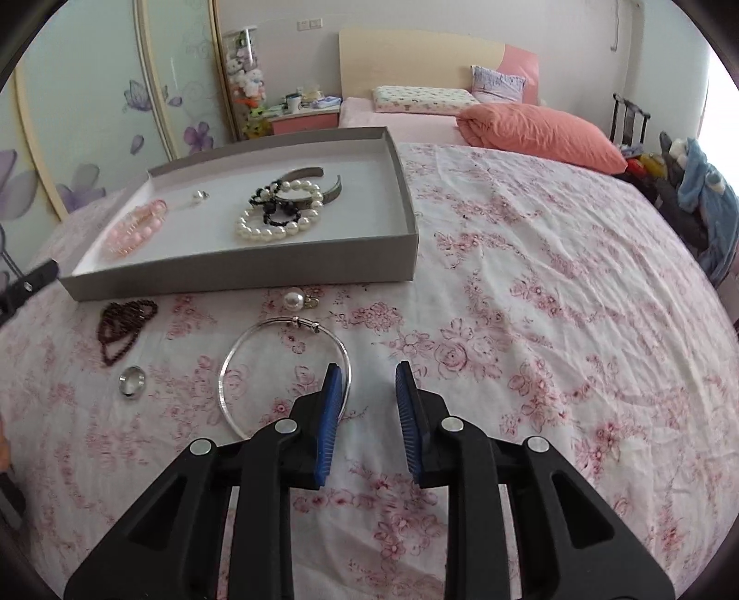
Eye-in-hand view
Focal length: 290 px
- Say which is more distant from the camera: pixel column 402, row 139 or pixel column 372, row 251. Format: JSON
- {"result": "pixel column 402, row 139"}
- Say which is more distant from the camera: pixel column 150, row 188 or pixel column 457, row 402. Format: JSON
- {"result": "pixel column 150, row 188"}
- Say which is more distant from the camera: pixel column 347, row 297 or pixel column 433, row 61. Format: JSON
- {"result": "pixel column 433, row 61"}
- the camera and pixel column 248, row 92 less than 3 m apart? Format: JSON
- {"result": true}
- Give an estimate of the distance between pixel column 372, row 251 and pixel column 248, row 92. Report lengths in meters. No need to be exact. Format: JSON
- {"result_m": 2.06}
